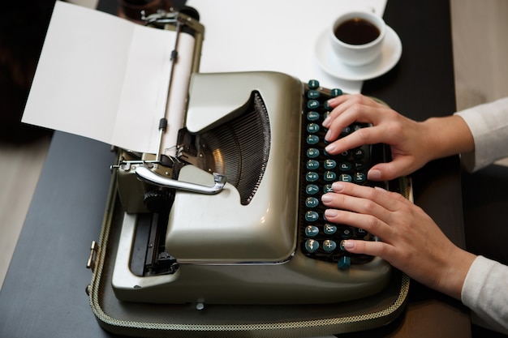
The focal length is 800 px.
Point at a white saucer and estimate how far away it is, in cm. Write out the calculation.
Pixel: (359, 70)
Edges: (317, 62), (400, 56)
Size in the image = √((400 − 317)² + (62 − 56)²) = 83 px
Actual size ≈ 12.6 cm
Depth = focal length × actual size ÷ size in the image = 800 × 12.6 ÷ 83 = 121.4 cm
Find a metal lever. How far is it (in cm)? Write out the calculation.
Pixel: (180, 184)
Edges: (135, 173), (223, 187)
Size in the image = √((223 − 135)² + (187 − 173)²) = 89 px
Actual size ≈ 10.5 cm
Depth = focal length × actual size ÷ size in the image = 800 × 10.5 ÷ 89 = 94.4 cm
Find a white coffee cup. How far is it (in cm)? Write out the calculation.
Pixel: (357, 37)
Edges: (337, 55), (381, 17)
Size in the image = √((381 − 337)² + (55 − 17)²) = 58 px
Actual size ≈ 8.6 cm
Depth = focal length × actual size ÷ size in the image = 800 × 8.6 ÷ 58 = 118.6 cm
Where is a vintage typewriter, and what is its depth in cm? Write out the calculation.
Pixel: (240, 198)
Edges: (148, 18), (333, 302)
Size in the image = √((333 − 148)² + (302 − 18)²) = 339 px
Actual size ≈ 42.0 cm
Depth = focal length × actual size ÷ size in the image = 800 × 42.0 ÷ 339 = 99.1 cm
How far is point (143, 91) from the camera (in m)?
1.022
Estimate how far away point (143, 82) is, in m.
1.028
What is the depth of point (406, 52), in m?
1.236
